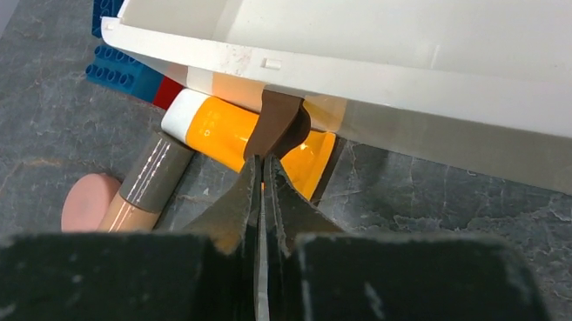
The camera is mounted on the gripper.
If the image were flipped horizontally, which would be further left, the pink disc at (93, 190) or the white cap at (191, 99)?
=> The white cap.
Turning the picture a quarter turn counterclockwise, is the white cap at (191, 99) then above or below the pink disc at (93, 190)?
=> Above.
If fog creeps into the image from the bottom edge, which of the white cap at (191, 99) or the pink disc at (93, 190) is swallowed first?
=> The pink disc.
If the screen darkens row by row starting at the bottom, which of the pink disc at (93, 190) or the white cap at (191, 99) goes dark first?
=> The pink disc.
